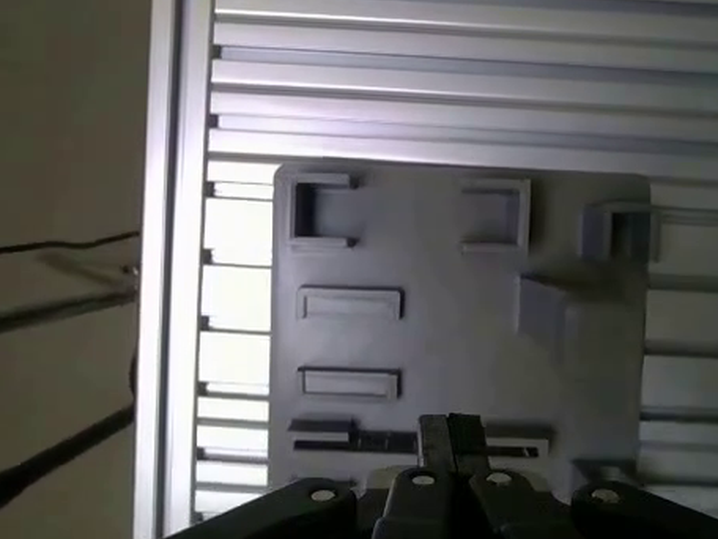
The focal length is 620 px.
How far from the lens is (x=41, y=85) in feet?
3.925

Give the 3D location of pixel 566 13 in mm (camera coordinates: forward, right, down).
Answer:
(348, 119, -147)

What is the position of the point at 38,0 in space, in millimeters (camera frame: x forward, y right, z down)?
(1189, -595, -500)

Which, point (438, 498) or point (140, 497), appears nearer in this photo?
point (438, 498)

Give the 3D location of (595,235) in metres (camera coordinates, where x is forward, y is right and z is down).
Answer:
(0.324, 0.127, -0.018)

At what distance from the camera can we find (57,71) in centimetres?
119.2

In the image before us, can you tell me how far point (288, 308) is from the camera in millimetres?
360

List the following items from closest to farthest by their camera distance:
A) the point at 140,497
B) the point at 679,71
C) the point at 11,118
the point at 679,71, the point at 140,497, the point at 11,118

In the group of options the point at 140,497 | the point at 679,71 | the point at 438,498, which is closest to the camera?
the point at 438,498

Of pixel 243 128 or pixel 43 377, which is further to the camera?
pixel 43 377

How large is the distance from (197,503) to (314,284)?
0.498ft

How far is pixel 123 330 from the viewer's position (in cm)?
120.3

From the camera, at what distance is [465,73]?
355 millimetres

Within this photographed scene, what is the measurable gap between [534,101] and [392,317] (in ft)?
0.487

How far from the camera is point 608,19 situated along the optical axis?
0.346 metres

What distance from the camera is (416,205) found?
1.164 ft

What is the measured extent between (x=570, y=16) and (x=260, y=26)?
179 mm

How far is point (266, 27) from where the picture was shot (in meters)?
0.363

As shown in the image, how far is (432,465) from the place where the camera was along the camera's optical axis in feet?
0.442

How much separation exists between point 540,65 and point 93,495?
120.2 cm

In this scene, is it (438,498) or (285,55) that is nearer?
(438,498)

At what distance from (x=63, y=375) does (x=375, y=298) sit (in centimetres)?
105.7

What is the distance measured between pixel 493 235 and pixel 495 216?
1.1 centimetres
